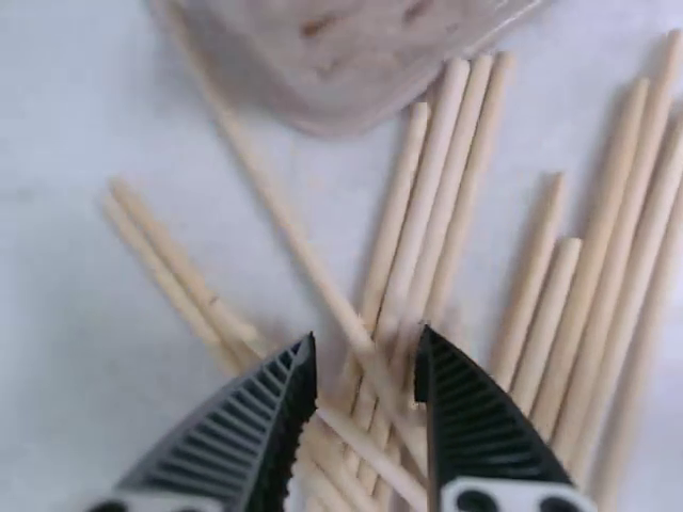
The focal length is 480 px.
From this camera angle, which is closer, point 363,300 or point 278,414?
point 278,414

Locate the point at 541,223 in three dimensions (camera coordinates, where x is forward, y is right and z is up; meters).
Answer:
(0.139, 0.057, 0.010)

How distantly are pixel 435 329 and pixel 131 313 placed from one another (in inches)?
3.71

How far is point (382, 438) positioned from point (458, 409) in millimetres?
55

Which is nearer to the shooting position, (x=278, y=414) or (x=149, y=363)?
(x=278, y=414)

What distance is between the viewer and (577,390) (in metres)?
0.140

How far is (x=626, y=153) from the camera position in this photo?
13.4 centimetres

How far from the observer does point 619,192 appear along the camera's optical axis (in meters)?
0.135

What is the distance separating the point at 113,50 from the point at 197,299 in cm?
7.8

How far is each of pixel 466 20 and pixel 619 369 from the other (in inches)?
4.23

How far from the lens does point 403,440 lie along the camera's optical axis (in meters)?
0.144

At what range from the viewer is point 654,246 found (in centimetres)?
13.4

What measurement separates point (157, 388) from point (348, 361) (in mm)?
61

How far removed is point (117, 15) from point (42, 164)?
5.0cm

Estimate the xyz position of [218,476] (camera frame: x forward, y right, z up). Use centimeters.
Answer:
(8.2, -2.1, -3.7)

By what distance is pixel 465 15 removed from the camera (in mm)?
134

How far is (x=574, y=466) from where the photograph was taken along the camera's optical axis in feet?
0.467

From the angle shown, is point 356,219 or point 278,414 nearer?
point 278,414

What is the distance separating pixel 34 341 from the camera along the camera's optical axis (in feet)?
0.500

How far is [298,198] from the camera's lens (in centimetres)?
14.5

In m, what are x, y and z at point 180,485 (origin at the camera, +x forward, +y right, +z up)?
(0.080, -0.027, -0.038)
